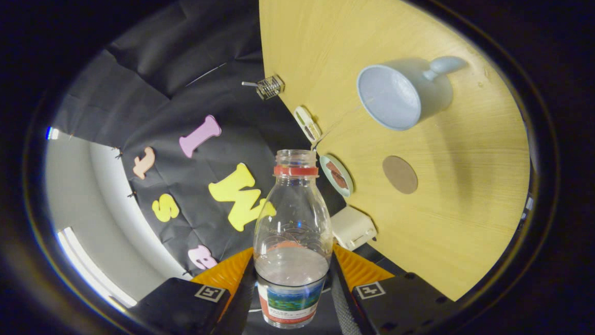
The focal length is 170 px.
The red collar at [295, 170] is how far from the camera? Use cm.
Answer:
11 cm.
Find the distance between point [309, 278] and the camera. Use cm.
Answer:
9 cm.
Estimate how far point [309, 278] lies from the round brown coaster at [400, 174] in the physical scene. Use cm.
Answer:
34 cm.
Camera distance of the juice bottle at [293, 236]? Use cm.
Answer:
10 cm.
